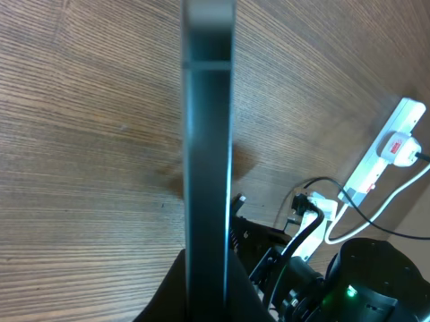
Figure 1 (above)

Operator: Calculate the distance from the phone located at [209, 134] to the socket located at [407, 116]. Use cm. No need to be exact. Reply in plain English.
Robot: Just about 54 cm.
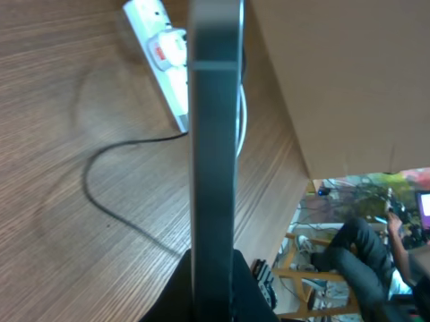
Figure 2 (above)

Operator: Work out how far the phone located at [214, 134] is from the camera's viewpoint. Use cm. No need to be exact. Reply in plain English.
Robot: Approximately 5 cm.
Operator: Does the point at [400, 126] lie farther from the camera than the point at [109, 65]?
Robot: yes
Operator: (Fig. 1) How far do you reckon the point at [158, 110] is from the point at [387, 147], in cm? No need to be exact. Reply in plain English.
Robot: Around 40 cm, point to point.
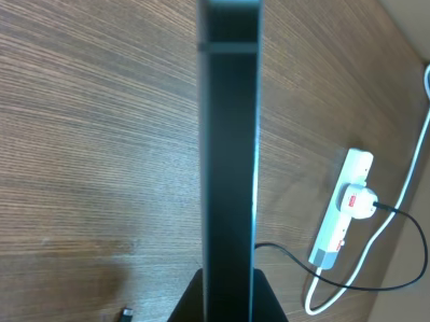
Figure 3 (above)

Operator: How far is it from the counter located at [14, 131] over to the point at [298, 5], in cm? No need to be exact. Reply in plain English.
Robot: Approximately 32 cm.
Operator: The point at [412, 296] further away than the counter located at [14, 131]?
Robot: yes
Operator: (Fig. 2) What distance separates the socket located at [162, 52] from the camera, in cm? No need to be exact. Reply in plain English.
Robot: The socket located at [162, 52] sits about 39 cm away.
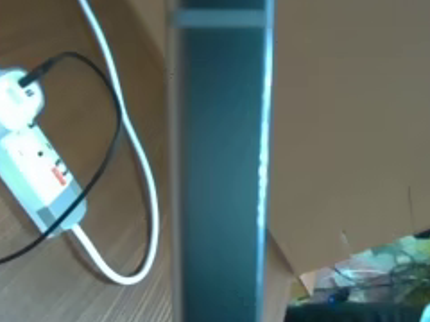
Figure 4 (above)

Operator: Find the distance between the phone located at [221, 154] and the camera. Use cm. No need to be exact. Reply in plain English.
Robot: Around 5 cm.
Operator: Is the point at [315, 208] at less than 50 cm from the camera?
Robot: no
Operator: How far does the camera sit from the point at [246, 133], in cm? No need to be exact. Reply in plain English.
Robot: About 5 cm from the camera.
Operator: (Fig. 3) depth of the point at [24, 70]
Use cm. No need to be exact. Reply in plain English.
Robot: Around 24 cm.
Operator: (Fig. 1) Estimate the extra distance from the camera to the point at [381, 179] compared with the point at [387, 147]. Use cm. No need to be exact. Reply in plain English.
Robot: Something like 12 cm.
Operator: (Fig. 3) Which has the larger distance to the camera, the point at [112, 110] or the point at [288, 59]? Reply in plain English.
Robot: The point at [288, 59] is more distant.
